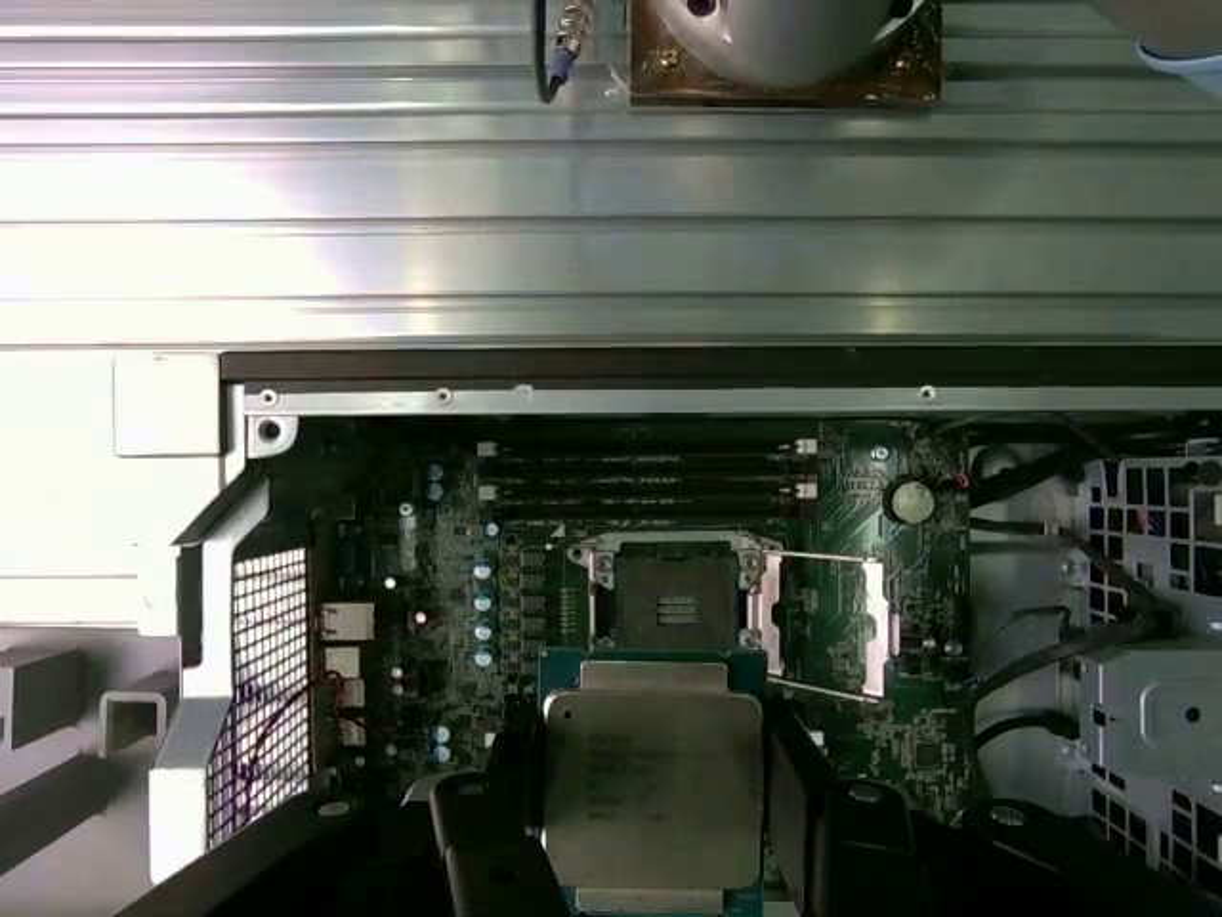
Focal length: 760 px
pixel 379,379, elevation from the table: 16.7 centimeters
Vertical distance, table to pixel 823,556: 1.7 centimeters
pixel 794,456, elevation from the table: 2.7 centimeters
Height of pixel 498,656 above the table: 1.7 centimeters
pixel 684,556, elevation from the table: 1.6 centimeters
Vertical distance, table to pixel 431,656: 1.7 centimeters
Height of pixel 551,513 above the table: 1.7 centimeters
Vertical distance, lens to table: 38.1 centimeters
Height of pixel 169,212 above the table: 0.0 centimeters
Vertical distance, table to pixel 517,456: 2.3 centimeters
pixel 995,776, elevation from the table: 0.0 centimeters
